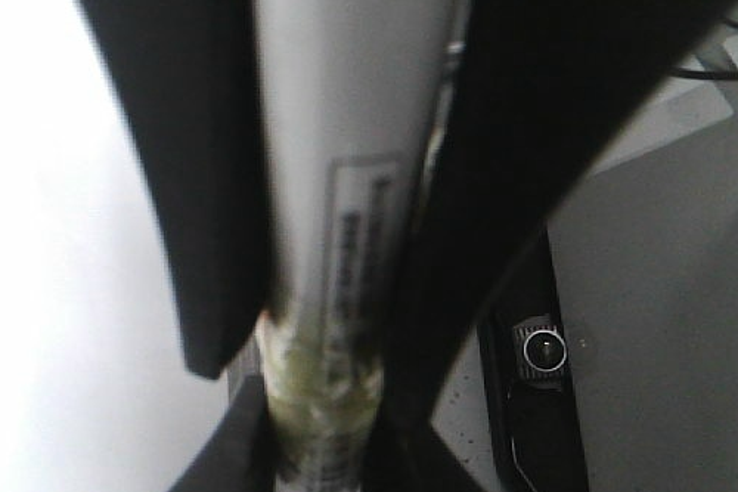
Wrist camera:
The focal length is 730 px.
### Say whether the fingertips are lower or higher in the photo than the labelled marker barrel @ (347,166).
lower

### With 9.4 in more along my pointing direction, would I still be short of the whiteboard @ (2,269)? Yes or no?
no

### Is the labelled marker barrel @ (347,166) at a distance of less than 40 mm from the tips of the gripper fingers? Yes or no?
no

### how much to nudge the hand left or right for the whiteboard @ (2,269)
left: 0.093 m

